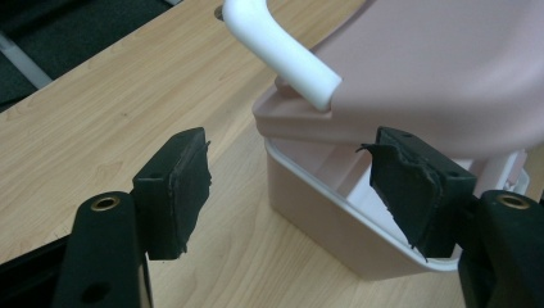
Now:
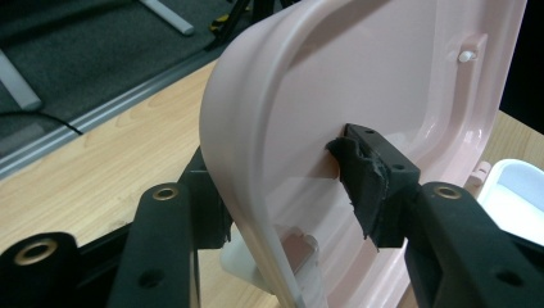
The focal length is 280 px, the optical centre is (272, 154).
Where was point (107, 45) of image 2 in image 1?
[106, 26]
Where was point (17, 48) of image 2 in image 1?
[26, 38]
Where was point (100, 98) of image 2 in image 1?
hidden
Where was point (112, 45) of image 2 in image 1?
[110, 26]
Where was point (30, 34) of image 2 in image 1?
[35, 24]
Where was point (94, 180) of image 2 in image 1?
[98, 89]
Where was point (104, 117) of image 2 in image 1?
hidden
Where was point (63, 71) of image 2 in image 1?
[70, 54]
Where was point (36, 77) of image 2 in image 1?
[47, 62]
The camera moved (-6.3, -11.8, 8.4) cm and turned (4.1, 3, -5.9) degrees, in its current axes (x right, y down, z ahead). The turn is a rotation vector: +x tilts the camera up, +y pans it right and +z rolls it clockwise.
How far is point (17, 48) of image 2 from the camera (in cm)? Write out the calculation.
In image 1: (26, 38)
Lens distortion: small
Corrected for the turn = (26, 38) rotated by (-4.1, -3, 5.9) degrees = (20, 30)
Disparity in y = 30 - 48 = -18 px
Pixels from centre = 30 - 154 = -124 px
Depth = (focal length × move down - pixels from centre × move ahead) / disparity = (280 × (-11.8) - (-124) × 8.4) / (-18) = (-3304 - (-1041.6)) / (-18) = -2262.4 / (-18) = 125.7 cm
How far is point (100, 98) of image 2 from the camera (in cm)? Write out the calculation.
In image 1: hidden, so can't triangulate
Depth by eye ≈ 116.4 cm
